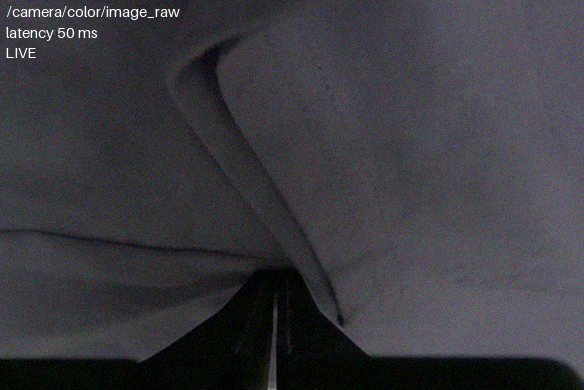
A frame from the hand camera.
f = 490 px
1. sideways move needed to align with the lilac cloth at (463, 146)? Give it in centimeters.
4.4 centimeters right
